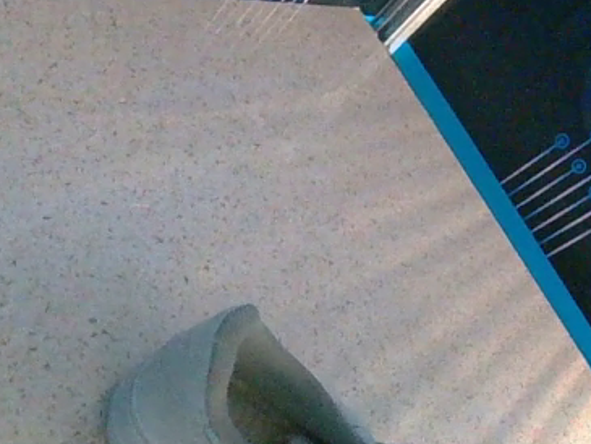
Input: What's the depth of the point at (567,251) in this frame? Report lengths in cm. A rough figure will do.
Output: 76
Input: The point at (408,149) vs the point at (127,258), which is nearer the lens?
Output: point at (127,258)
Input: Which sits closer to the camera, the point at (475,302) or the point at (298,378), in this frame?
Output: point at (298,378)
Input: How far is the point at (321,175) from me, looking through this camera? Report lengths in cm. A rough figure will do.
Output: 58
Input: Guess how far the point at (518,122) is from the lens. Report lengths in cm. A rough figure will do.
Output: 77
